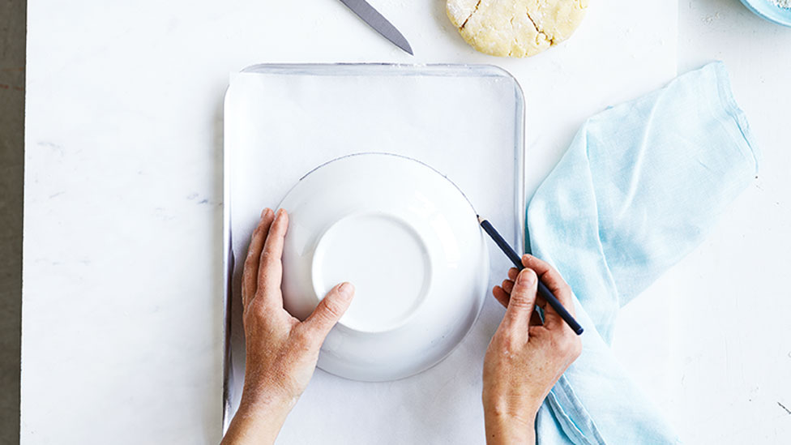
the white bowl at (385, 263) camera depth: 0.807 m
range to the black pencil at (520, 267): 0.841 m
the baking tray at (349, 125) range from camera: 0.875 m
